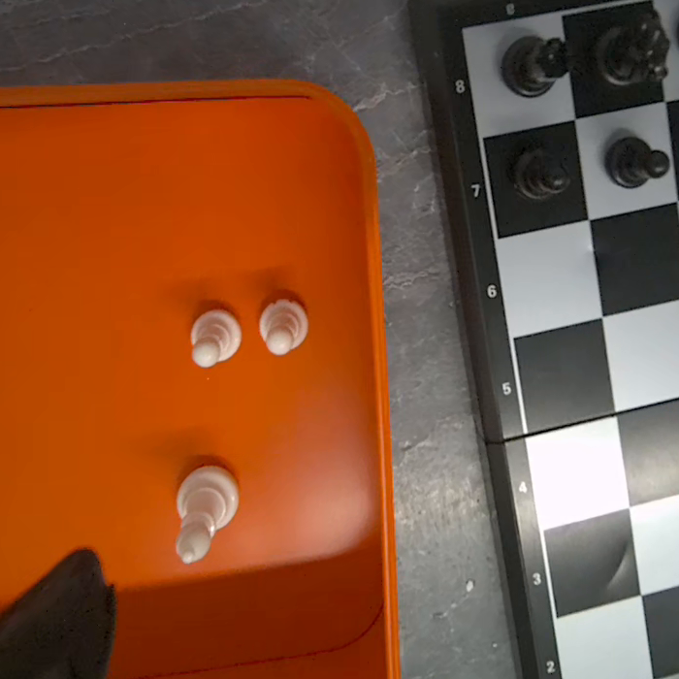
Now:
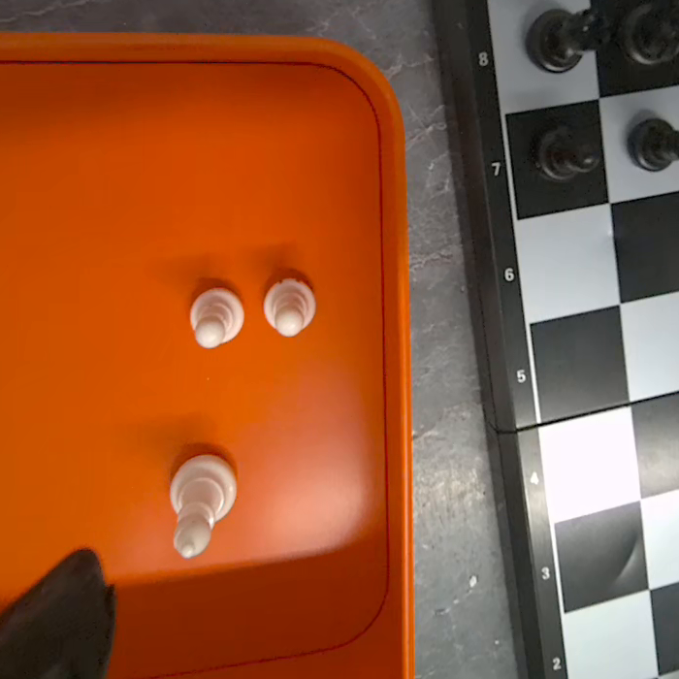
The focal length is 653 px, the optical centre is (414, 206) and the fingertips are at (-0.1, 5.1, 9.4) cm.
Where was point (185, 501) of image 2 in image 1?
[189, 510]
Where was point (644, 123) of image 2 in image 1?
[620, 142]
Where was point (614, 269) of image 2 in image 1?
[595, 283]
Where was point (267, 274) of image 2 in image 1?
[262, 296]
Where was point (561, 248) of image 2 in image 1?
[542, 265]
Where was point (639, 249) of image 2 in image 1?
[620, 264]
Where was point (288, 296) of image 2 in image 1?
[281, 316]
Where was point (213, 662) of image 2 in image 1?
[221, 662]
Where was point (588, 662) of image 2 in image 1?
[582, 665]
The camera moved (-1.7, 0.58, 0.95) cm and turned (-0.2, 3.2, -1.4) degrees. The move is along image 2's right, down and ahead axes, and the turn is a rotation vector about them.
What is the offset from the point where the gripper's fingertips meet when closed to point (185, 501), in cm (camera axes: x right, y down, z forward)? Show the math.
Same point in image 1: (189, 510)
Lens distortion: small
Without the rotation = (189, 510) rotated by (0.2, -3.2, 1.4) degrees = (140, 508)
Parallax in x = 140 − 185 = -45 px
Pixels from centre = 140 − 414 = -274 px
Depth = (focal length × move right − pixels from centre × move ahead) / parallax = (653 × (-1.7) − (-274) × 0.95) / (-45) = (-1110.1 − (-260.3)) / (-45) = -849.8 / (-45) = 18.9 cm
Right of the camera ≈ -6.6 cm
Down from the camera ≈ 8.0 cm
From the fingertips = (right, down, depth) − fingertips = (-6.6, 8.0, 18.9) − (-0.1, 5.1, 9.4) = (-6.5, 2.9, 9.5) cm
Would closing now pinch that exact spot? no
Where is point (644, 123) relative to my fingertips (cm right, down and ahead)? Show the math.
Same point in image 1: (620, 142)
Lens distortion: small
Without the rotation = (620, 142) rotated by (0.2, -3.2, 1.4) degrees = (582, 145)
Parallax in x = 582 − 644 = -62 px
Pixels from centre = 582 − 414 = 168 px
Depth = (focal length × move right − pixels from centre × move ahead) / parallax = (653 × (-1.7) − 168 × 0.95) / (-62) = (-1110.1 − 159.6) / (-62) = -1269.7 / (-62) = 20.5 cm
Right of the camera ≈ 7.2 cm
Down from the camera ≈ -2.4 cm
From the fingertips = (right, down, depth) − fingertips = (7.2, -2.4, 20.5) − (-0.1, 5.1, 9.4) = (7.3, -7.5, 11.1) cm
Would closing now pinch that exact spot? no
